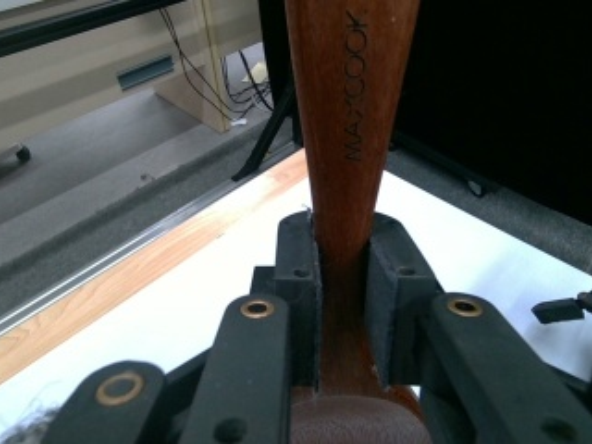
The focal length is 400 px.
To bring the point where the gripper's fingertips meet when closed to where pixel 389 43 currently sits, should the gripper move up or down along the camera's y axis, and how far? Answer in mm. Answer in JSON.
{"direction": "up", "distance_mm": 35}

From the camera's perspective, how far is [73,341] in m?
0.431

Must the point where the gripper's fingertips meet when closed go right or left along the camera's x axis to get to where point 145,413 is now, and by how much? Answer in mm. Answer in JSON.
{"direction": "left", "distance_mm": 29}

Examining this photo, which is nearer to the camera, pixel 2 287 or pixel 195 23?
pixel 2 287

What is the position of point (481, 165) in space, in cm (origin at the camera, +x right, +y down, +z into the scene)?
(61.8, -18.8, 133.4)

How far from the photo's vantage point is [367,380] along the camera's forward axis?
4.09 inches

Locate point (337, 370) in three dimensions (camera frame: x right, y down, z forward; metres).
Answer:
(0.011, 0.039, 0.104)

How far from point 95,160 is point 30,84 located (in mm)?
536

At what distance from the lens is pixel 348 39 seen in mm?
62

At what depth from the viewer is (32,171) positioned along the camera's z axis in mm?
1644

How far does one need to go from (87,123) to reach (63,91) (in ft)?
2.295

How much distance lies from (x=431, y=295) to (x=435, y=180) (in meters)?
1.626

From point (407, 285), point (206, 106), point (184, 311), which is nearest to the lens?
point (407, 285)

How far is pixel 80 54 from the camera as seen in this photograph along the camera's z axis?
4.017ft

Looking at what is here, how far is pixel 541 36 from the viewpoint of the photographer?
0.962 meters

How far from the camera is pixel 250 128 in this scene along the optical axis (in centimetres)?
181.1

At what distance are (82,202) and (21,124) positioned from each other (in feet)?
1.212

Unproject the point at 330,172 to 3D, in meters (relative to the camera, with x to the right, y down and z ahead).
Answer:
(0.007, -0.010, 0.079)

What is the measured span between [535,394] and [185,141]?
71.62 inches

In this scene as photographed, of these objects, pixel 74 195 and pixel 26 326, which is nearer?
pixel 26 326

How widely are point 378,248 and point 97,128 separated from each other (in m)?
2.050

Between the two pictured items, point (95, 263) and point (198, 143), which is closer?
point (95, 263)

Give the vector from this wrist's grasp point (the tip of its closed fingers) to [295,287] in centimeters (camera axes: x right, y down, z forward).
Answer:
(-0.9, 0.5, -3.5)

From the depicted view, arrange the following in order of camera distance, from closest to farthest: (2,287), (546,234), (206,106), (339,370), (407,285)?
(407,285) → (339,370) → (2,287) → (546,234) → (206,106)

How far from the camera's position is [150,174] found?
63.03 inches

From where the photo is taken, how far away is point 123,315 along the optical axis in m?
0.453

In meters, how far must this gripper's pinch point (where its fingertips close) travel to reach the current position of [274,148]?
1.706
